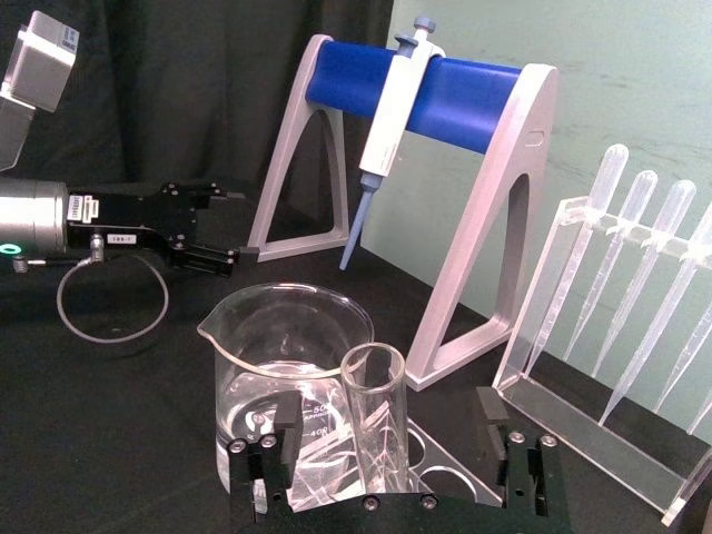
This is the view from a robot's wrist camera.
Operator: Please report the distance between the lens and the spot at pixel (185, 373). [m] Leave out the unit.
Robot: 0.370
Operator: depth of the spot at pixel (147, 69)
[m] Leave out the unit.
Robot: 0.702
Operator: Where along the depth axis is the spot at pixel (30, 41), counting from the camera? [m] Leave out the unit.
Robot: 0.240
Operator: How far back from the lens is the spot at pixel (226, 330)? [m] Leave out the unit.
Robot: 0.259
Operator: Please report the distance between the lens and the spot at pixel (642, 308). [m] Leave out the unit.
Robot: 0.655
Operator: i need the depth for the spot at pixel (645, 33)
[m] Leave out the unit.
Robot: 0.587
